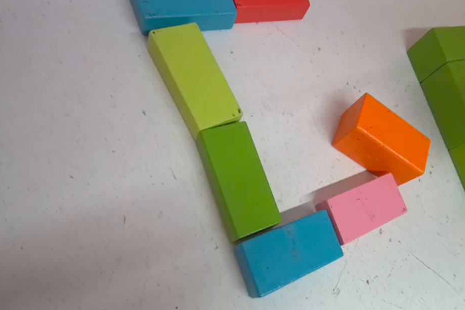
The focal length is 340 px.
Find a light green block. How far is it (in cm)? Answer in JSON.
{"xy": [192, 76], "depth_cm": 19.3}
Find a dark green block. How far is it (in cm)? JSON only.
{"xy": [226, 148], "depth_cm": 19.1}
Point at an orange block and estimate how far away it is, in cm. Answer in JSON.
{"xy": [377, 137], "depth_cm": 22.1}
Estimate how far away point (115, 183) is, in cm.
17.6
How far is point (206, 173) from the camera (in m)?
0.196
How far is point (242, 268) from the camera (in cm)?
18.5
